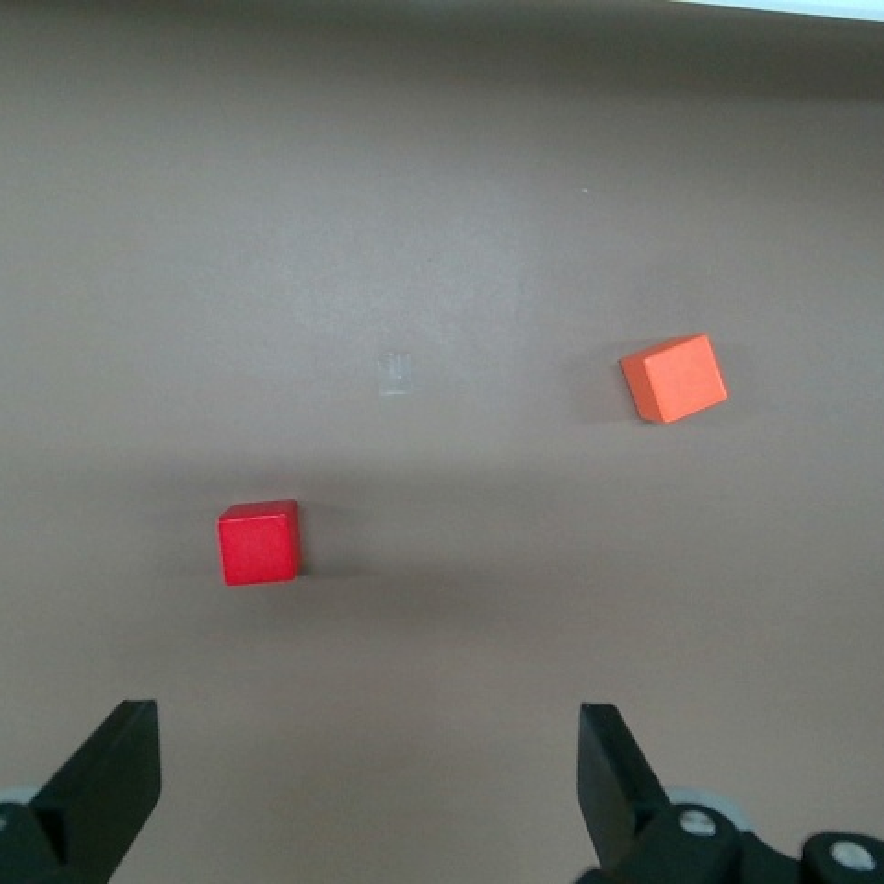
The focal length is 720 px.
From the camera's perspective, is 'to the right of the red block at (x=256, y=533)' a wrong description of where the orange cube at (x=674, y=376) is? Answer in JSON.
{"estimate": "no"}
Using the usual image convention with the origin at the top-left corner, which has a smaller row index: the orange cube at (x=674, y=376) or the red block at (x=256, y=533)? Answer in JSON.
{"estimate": "the orange cube"}
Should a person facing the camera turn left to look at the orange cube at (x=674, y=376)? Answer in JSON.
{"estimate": "yes"}
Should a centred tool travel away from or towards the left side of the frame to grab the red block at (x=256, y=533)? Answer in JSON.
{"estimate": "towards"}
